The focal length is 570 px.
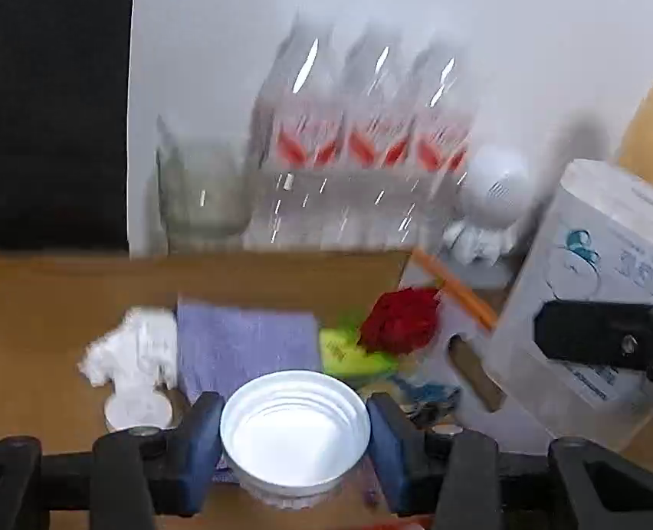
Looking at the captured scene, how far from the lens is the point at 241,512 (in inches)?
10.62

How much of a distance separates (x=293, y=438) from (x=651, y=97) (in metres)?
0.452

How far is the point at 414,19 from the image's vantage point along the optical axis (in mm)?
476

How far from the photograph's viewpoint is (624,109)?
59.6cm

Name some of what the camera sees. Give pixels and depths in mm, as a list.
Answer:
- cardboard box (31,305): 343 mm
- white cap (294,437): 143 mm

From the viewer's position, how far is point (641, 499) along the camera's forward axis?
0.240 ft

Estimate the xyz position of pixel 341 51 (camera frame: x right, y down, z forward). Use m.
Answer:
(0.014, -0.181, 0.463)

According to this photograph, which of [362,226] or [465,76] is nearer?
[465,76]

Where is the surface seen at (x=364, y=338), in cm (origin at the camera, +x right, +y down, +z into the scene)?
(2.5, 4.9, 37.9)

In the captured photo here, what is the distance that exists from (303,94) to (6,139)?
228 millimetres

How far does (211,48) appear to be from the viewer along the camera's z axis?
439 mm

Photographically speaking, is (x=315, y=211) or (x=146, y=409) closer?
(x=146, y=409)

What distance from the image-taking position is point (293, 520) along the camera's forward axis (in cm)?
27.1

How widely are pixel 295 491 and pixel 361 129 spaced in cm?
36.7

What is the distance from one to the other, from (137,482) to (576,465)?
0.229ft

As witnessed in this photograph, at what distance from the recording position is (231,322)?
37.1cm

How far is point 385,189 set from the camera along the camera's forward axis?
19.46 inches

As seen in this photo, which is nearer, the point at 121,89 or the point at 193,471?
the point at 193,471
